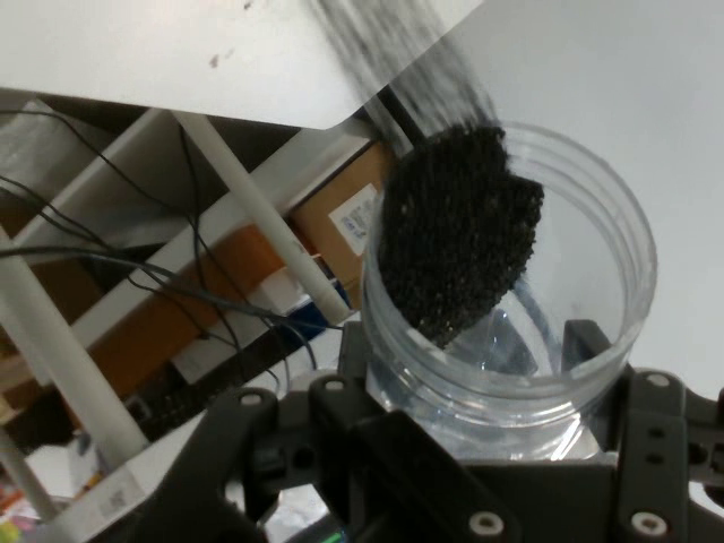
Depth ordering question: the spot at <536, 65> in front of the spot at <241, 70> relative to the camera?
Nope
Tell me the distance between the camera and the spot at <66, 110>. Answer in m. Tell me briefly.
I'd say 1.367 m.
The spot at <378, 172> is how far from the camera (m)? Tell me briefly.
It's roughly 1.242 m from the lens.
Is it the case that the spot at <123, 456> is closer to the camera than the spot at <95, 146>?
Yep
